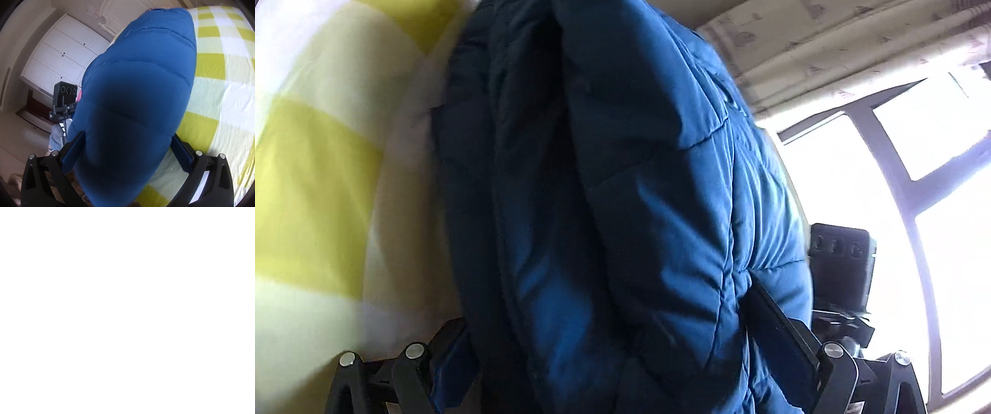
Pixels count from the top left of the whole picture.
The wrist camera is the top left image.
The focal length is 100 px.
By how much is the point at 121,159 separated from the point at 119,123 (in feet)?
0.128

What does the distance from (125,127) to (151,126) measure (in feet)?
0.084

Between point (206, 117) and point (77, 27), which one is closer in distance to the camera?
point (206, 117)

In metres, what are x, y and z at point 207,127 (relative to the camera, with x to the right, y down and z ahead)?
(0.103, 0.029, 0.092)

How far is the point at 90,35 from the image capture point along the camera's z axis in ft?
5.535

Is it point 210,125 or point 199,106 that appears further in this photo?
point 199,106

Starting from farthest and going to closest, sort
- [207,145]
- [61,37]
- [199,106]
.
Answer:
[61,37] → [199,106] → [207,145]

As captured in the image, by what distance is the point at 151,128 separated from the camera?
93 millimetres

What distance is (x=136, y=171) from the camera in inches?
3.64

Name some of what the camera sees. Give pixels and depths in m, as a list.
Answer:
- white wardrobe (60, 54): 1.537 m

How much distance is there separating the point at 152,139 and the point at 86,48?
2.300m

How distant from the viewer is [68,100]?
28.9cm

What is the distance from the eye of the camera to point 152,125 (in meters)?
0.092

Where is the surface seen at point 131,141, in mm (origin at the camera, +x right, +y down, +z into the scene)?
(4, 36, 92)

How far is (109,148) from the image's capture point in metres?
0.094

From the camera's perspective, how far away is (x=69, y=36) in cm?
145.7

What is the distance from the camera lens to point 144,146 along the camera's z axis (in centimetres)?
9.2

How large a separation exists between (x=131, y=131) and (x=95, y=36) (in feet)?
7.825
